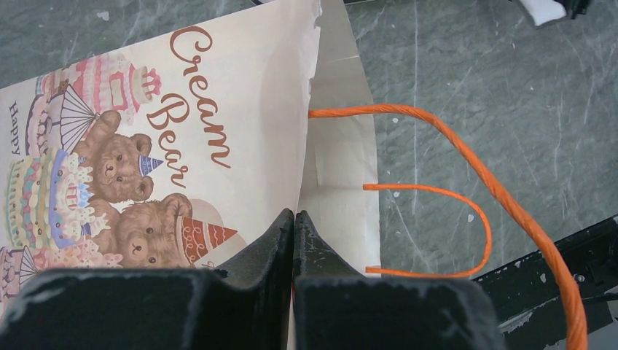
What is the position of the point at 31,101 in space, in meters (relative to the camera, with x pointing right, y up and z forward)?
(-0.288, 0.078, 0.324)

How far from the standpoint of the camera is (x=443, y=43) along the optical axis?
17.00 inches

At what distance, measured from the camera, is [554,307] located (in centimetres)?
40.6

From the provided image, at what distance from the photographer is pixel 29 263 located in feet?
0.984

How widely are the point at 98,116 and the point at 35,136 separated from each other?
8.0 centimetres

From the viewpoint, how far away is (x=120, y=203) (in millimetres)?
292

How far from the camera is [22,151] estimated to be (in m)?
0.321

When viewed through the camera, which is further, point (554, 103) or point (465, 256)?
point (554, 103)

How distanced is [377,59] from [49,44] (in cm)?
37.9

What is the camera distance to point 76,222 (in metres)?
0.298

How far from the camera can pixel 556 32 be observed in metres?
0.471

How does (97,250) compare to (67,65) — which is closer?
(97,250)

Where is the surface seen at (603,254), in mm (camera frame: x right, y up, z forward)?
(400, -106, 422)

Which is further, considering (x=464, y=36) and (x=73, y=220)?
(x=464, y=36)

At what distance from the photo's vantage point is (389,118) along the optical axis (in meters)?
0.402

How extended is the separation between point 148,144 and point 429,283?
30.8cm

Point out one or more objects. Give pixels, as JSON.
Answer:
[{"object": "tall cream paper bag", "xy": [218, 87]}]

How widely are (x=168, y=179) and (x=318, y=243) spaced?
230 mm
